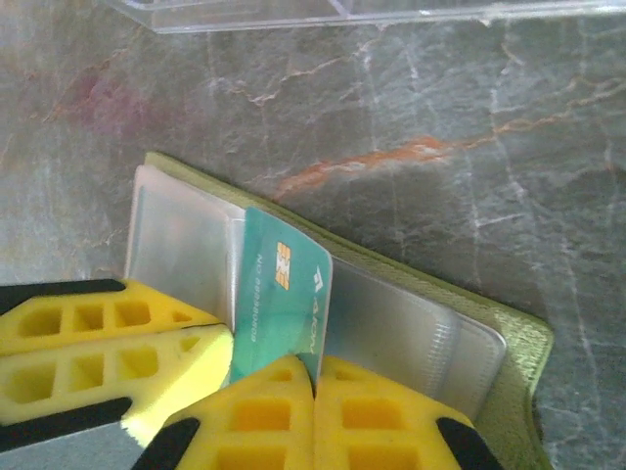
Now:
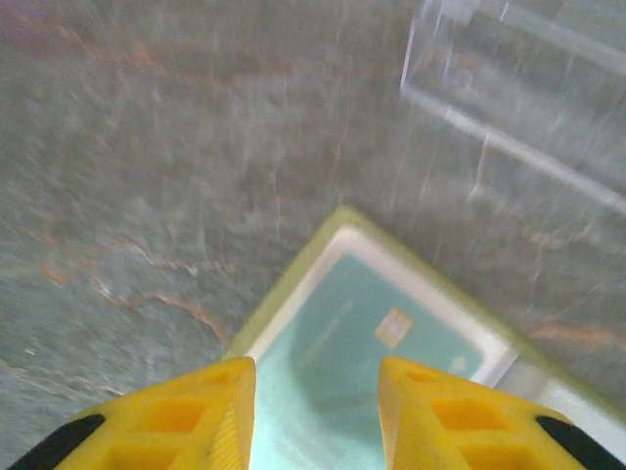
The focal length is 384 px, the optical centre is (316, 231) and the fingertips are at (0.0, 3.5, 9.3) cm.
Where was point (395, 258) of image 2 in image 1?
[172, 176]
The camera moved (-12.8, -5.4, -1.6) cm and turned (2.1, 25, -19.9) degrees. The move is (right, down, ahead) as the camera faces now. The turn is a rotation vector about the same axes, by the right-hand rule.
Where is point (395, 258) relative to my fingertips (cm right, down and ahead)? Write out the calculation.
Same point in image 1: (172, 176)
Lens distortion: small
Without the rotation = (172, 176) rotated by (-2.1, -25, 19.9) degrees = (-30, 81)
Shift in x = -30 - 395 = -425 px
Pixels from centre = -30 - 316 = -346 px
Depth = (focal length * move right - pixels from centre * move ahead) / shift = (384 * (-12.8) - (-346) * (-1.6)) / (-425) = (-4915.2 - 553.6) / (-425) = -5468.8 / (-425) = 12.9 cm
Right of the camera = (x - centre x) * depth / focal length = (395 - 316) * 12.9 / 384 = 2.7 cm
Down from the camera = (y - centre y) * depth / focal length = (258 - 231) * 12.9 / 384 = 0.9 cm
Offset = (right, down, depth) - fingertips = (2.7, 0.9, 12.9) - (0.0, 3.5, 9.3) = (2.7, -2.6, 3.6) cm
Between the fingers? no
